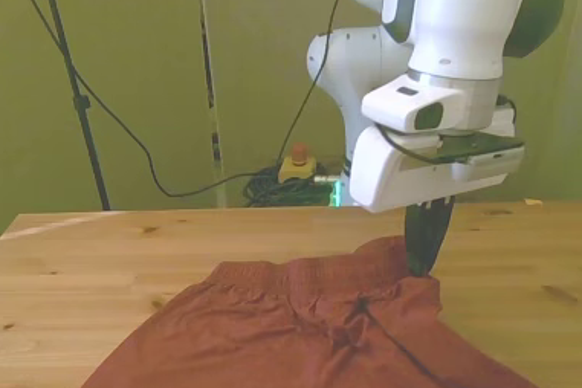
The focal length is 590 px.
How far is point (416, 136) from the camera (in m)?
0.526
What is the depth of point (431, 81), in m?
0.527
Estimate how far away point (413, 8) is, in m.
0.548
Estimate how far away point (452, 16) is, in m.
0.497
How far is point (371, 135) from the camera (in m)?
0.539
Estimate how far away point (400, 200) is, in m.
0.561
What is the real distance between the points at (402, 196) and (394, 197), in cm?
1.0
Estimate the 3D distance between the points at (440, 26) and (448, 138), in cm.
10.0
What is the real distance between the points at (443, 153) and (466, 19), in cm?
12.6
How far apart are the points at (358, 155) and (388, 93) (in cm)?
6.2
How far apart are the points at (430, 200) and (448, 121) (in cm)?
9.5
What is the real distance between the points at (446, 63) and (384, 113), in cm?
6.9
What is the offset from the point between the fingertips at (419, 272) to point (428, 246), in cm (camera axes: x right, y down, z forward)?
0.3, -2.8, -2.8
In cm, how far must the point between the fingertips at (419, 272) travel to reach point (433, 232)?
5.4
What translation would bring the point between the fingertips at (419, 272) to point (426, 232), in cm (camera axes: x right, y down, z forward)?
-0.1, -4.3, -3.9
